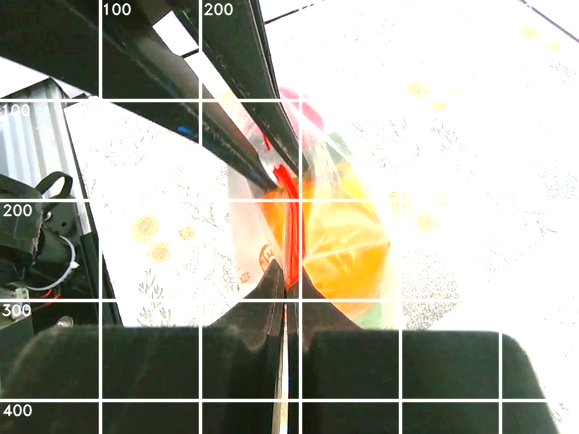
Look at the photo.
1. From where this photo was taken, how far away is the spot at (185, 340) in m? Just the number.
0.033
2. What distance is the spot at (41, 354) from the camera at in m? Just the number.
0.032
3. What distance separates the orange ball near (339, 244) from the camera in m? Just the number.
0.170
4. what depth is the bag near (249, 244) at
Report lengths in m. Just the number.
0.184
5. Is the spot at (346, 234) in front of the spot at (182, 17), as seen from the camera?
No.
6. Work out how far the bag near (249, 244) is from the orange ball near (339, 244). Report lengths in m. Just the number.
0.047
